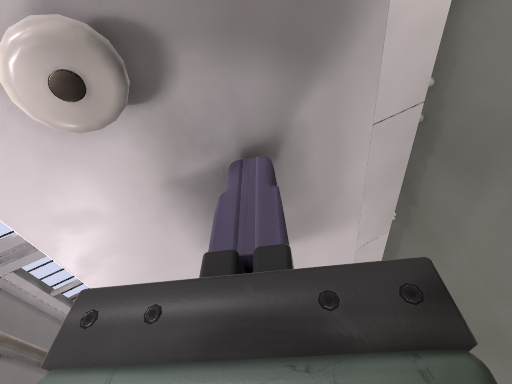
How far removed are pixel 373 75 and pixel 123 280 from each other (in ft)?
0.607

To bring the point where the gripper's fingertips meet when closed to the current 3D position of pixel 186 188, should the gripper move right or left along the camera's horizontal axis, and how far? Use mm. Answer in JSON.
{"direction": "left", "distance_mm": 37}

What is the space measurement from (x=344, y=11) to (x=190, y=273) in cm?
17.0

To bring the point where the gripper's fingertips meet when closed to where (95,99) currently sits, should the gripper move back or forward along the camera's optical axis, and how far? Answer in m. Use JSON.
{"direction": "back", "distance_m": 0.061}

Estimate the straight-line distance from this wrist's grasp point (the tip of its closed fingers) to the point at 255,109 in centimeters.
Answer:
3.8

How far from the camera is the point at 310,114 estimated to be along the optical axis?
139 mm

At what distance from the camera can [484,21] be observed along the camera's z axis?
2.141 ft

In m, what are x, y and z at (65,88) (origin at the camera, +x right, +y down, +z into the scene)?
(-0.049, -0.026, 0.066)

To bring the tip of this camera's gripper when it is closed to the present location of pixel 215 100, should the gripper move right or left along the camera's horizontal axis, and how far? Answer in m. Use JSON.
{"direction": "left", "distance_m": 0.018}

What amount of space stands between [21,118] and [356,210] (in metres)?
0.214

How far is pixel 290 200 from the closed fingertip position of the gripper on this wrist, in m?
0.049

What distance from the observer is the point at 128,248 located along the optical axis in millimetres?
139

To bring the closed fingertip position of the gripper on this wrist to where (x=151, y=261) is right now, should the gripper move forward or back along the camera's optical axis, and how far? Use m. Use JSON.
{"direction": "forward", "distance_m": 0.021}

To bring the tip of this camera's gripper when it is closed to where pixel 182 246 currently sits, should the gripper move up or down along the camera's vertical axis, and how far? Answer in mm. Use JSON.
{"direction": "down", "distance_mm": 35}

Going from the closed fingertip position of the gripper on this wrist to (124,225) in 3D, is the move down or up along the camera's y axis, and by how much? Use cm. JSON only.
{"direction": "down", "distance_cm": 1.9}

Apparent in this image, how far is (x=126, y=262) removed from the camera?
0.145 m

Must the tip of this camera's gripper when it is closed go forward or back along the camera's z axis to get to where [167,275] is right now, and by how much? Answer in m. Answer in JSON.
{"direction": "forward", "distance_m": 0.034}

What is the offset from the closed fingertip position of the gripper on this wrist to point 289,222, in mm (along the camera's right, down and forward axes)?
(24, 25, 56)

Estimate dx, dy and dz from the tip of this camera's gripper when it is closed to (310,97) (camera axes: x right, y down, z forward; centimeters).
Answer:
(2.8, -4.7, 0.2)

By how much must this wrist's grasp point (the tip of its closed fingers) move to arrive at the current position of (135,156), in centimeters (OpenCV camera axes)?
(-5.3, -1.3, -1.9)
